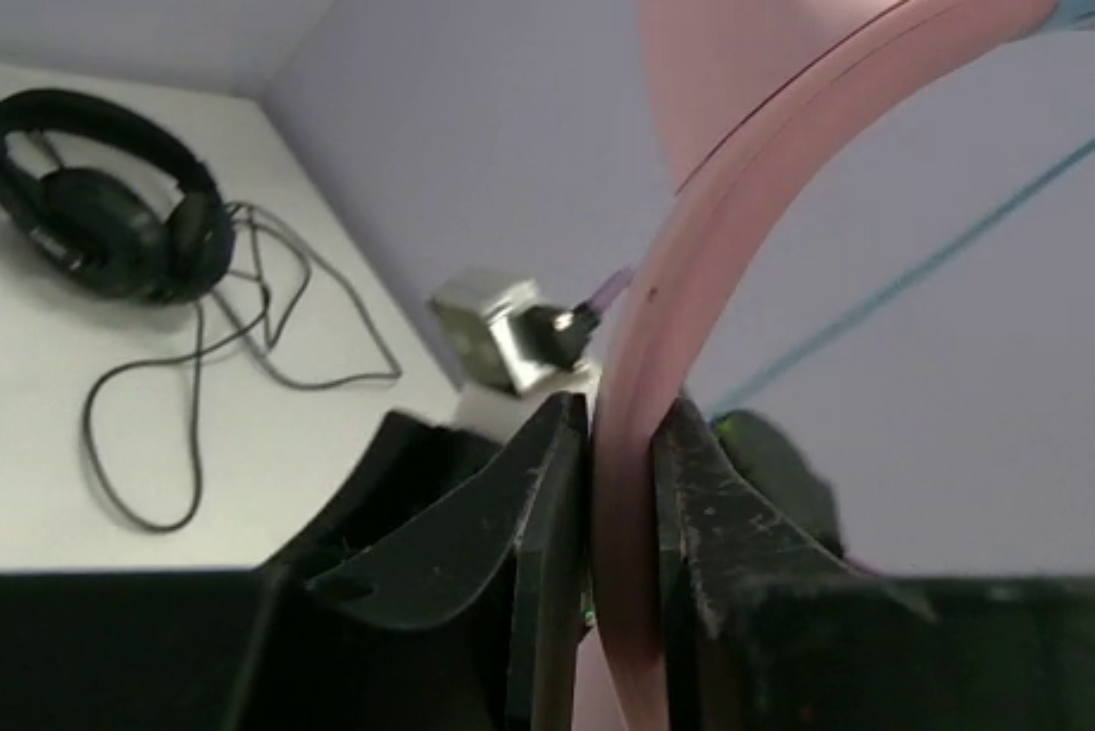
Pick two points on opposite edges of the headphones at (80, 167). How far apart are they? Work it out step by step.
Real span ≈ 18.6 cm
Endpoints: (10, 97), (205, 292)
Apparent span = √((205 − 10)² + (292 − 97)²) = 276 px
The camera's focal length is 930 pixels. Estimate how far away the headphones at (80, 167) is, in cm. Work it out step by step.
Distance from the camera = focal length × real span ÷ apparent span = 930 × 18.6 ÷ 276 = 62.7 cm
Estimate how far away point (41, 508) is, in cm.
50.0
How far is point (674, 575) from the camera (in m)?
0.079
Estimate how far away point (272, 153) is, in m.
0.884
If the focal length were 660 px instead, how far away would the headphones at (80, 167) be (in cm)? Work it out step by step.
Distance from the camera = focal length × real span ÷ apparent span = 660 × 18.6 ÷ 276 = 44.5 cm
